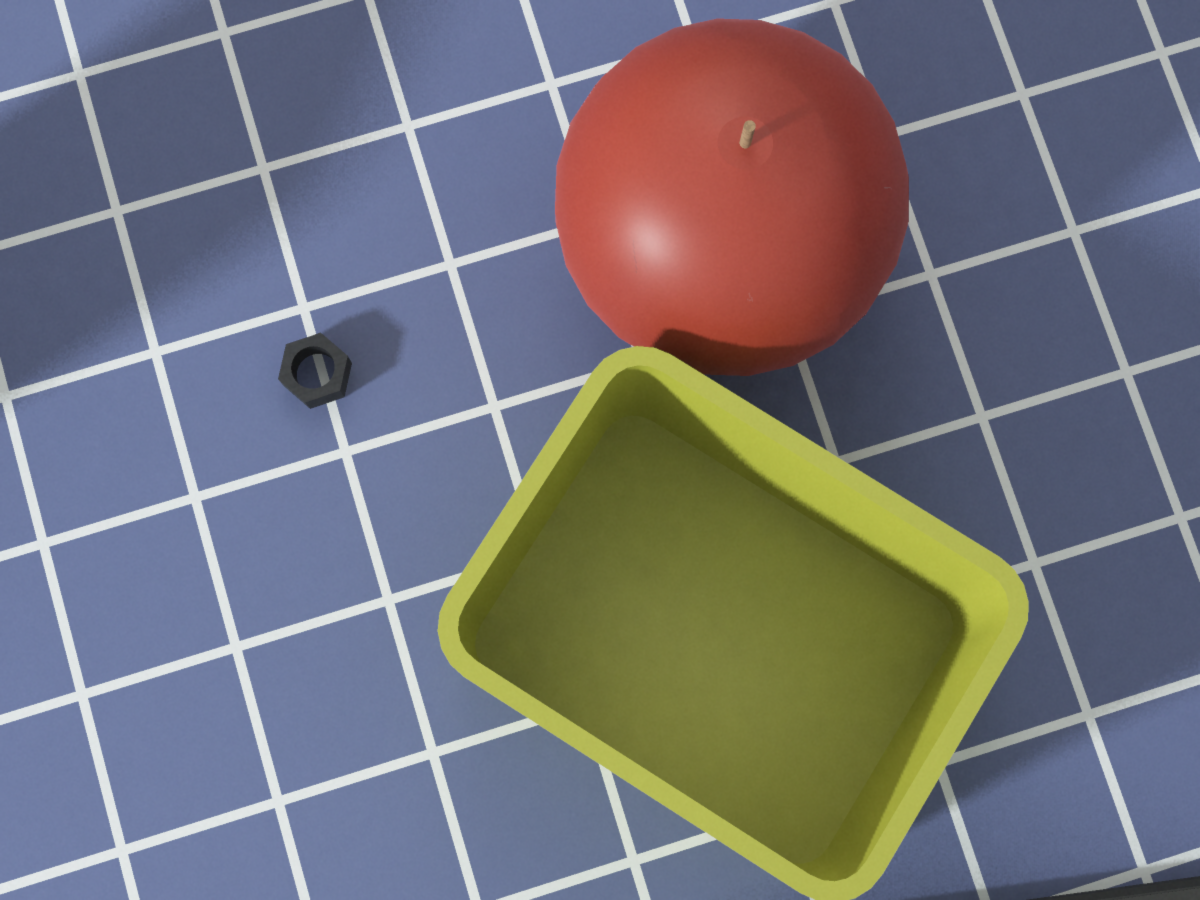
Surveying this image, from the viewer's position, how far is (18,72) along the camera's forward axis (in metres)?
0.45

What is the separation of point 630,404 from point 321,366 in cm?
8.2

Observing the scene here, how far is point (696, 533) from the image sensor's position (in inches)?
16.89

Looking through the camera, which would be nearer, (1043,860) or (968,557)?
(968,557)

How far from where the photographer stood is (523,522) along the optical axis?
38.1 centimetres

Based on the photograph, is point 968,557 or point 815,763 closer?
point 968,557

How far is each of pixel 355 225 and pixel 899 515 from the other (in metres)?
0.17

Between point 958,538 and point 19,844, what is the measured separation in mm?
238

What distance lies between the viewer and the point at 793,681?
423mm

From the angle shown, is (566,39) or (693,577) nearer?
(693,577)

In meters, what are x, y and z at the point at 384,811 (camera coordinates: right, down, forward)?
(-0.053, 0.089, 0.419)

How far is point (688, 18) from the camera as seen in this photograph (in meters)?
0.46

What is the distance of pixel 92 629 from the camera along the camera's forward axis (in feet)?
1.40

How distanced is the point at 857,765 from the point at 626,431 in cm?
10.1

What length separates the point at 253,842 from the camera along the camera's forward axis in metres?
0.42

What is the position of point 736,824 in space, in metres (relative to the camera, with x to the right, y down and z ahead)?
(0.033, 0.092, 0.416)

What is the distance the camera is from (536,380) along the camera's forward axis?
0.44m

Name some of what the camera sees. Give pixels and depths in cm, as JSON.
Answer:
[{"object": "bin", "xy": [735, 622], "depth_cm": 42.5}]
